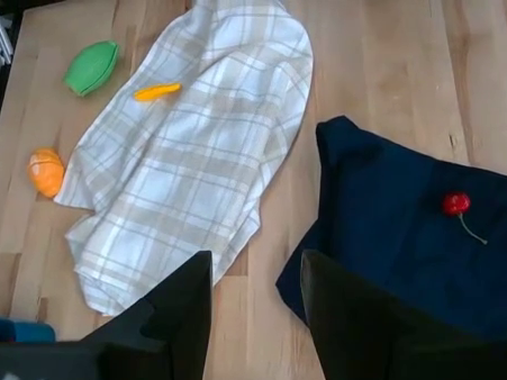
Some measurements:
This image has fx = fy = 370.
### The navy cloth at (383, 231) sideways from the fingers: how far (cm)? Answer in JSON. Count right as positive.
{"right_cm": 13.5}

### How far forward is the thin stem, measured from the fingertips along where the gripper points (cm)? Answer in JSON.
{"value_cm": 20.9}

### Estimate how much forward motion is left before the fingertips come level with the navy cloth at (383, 231). Measure in cm. Answer in JSON.
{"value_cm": 21.4}

### Give the horizontal offset in the image from the fingertips to the thin stem. Measure in cm. Answer in JSON. Use signs: + is right.
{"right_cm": 21.3}

